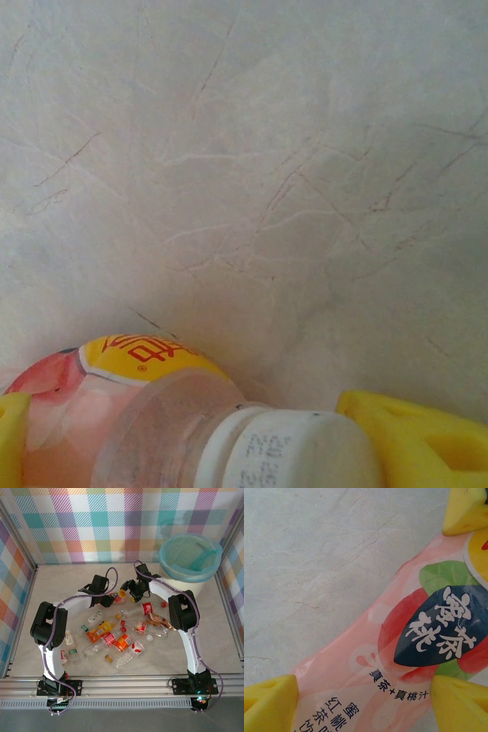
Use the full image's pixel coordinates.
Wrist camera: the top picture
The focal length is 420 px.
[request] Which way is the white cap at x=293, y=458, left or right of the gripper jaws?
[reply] I'd say right.
